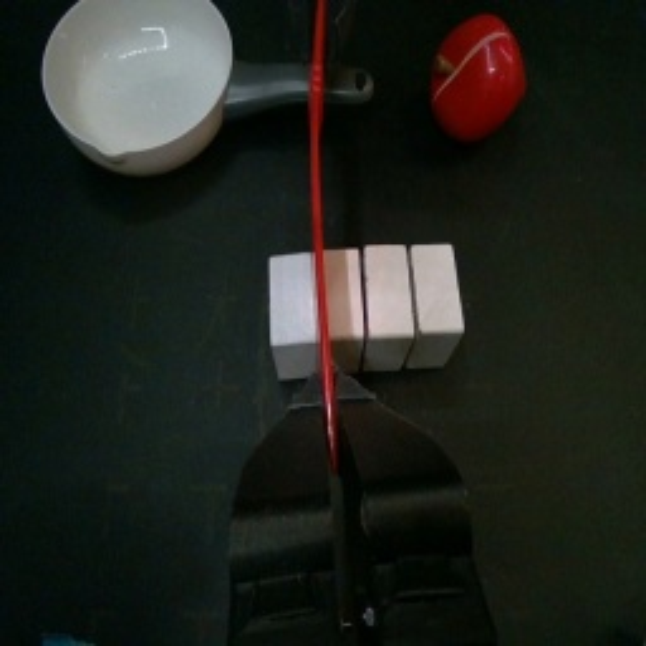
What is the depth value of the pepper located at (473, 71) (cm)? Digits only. 22.2
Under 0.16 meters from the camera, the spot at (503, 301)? nope
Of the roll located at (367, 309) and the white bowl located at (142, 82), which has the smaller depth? roll
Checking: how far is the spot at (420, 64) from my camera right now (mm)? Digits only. 286
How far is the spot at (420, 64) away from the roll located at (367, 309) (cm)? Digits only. 17.9
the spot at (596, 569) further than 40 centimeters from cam nope
